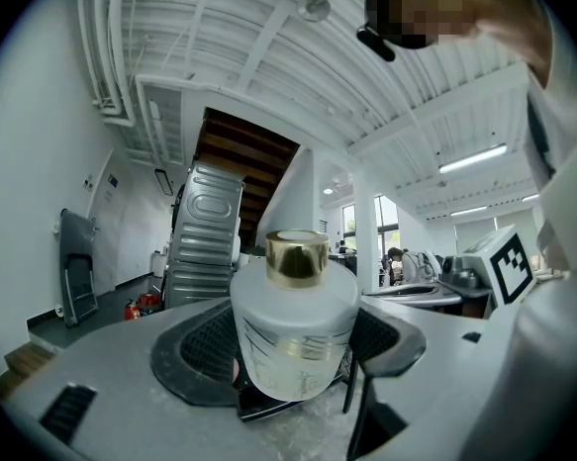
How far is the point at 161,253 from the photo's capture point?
4.013m

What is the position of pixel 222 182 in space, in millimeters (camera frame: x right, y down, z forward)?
(-564, -407, 1171)

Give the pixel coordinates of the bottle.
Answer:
(293, 322)

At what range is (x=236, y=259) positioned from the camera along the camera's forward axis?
1.213 meters

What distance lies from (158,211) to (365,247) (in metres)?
5.050

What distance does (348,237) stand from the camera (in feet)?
17.027

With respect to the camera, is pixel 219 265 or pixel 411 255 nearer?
pixel 219 265

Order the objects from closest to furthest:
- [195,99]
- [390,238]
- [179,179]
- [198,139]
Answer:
[195,99]
[198,139]
[179,179]
[390,238]

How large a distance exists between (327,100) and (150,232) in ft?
15.989

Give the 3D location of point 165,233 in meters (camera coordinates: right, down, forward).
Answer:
(-3.890, 0.131, 3.958)

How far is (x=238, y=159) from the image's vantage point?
6.080 ft

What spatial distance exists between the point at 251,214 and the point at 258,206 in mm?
253

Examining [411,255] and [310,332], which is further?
[411,255]

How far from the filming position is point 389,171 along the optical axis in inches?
92.35

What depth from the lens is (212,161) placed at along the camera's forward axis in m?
1.723

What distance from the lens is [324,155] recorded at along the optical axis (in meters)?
1.858

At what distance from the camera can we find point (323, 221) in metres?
5.510

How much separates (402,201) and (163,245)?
275.98 inches
